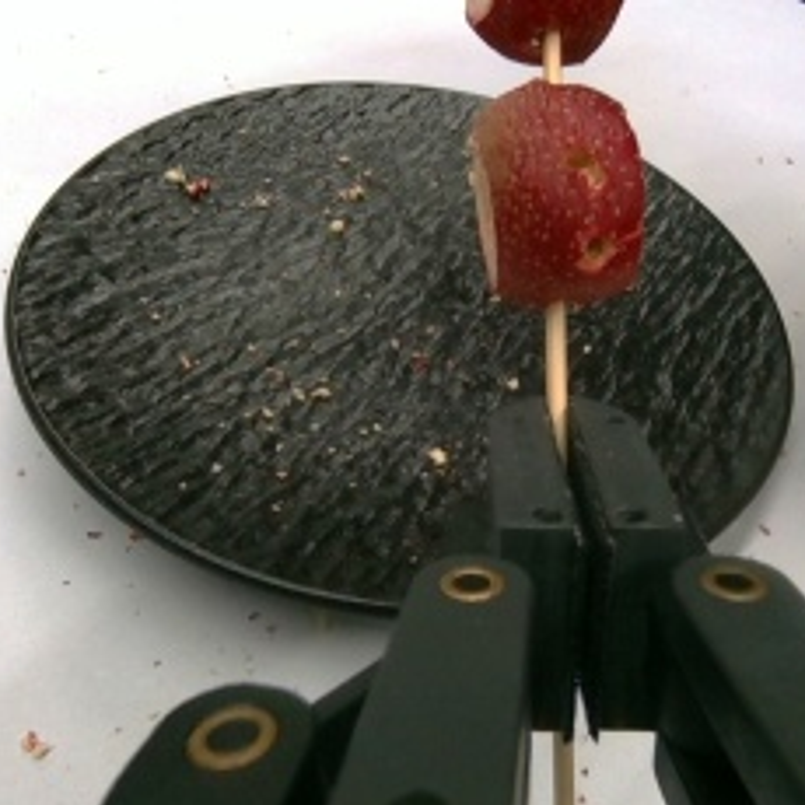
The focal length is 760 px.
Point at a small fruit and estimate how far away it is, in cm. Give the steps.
Pixel: (554, 152)
Opposite edges: (551, 84), (567, 304)
Size in the image = √((567 - 551)² + (304 - 84)²) = 221 px
Real size ≈ 2.8 cm
Depth = focal length · real size / size in the image = 760 · 2.8 / 221 = 9.6 cm
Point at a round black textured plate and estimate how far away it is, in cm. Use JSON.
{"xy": [271, 358], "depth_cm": 19.8}
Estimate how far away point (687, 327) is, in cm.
22.7
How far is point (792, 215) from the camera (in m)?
0.31
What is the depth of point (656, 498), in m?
0.08
